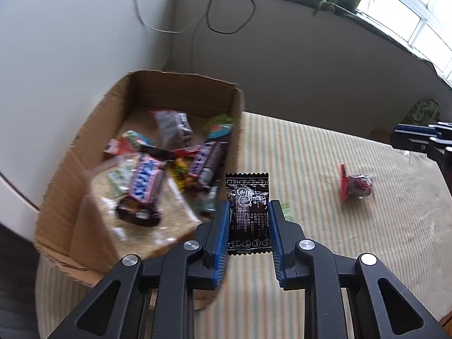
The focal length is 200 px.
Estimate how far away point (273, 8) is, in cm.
49.0
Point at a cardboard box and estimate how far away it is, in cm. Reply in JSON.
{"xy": [86, 145], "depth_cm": 17.5}
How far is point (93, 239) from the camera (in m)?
0.153
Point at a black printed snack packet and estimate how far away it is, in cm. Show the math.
Pixel: (248, 199)
Edges: (246, 173), (249, 254)
Size in the image = sqrt((249 - 246)^2 + (254 - 173)^2) = 81 px
True size: about 5.1 cm
Distance from the camera = focal length * true size / size in the image = 200 * 5.1 / 81 = 12.6 cm
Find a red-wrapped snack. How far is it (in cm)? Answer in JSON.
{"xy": [356, 187], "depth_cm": 25.2}
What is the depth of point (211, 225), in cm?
9.5
